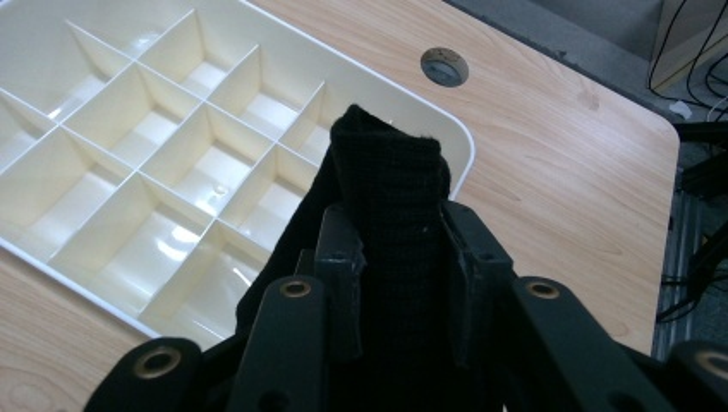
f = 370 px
Question: If I'm looking through this camera, how far away is the folded black cloth at (390, 182)?
Answer: 3.3 inches.

Question: Quick one: depth of the surface at (594, 119)?
Answer: 14.6 inches.

Question: Camera-to-surface at (169, 95) range?
Answer: 10.6 inches.

